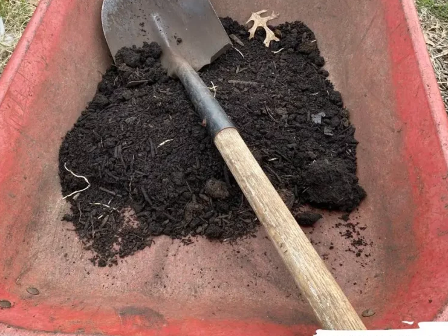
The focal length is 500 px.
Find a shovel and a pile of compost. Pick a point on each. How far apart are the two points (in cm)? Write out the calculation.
Shovel: pixel (198, 47), depth: about 99.6 cm
Pile of compost: pixel (182, 156), depth: about 80.2 cm
Difference across the image: about 21.1 cm
Depth difference = 99.6 - 80.2 = 19.4 cm
Distance = sqrt(difference across the image^2 + depth difference^2) = sqrt(21.1^2 + 19.4^2) = 28.7 cm
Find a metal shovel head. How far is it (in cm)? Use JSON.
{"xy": [163, 16], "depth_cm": 99.9}
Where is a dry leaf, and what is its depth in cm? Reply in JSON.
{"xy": [263, 24], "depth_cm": 105.3}
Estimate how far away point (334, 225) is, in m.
0.78
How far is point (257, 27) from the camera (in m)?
1.06
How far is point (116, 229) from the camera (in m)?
0.77
